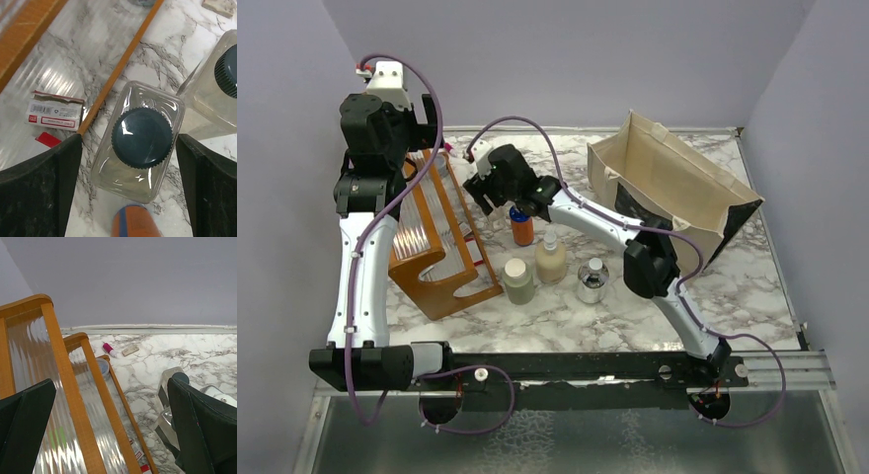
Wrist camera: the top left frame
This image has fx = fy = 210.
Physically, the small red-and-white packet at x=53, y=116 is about 2.8 inches in length.
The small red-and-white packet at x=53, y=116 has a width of 1.7 inches.
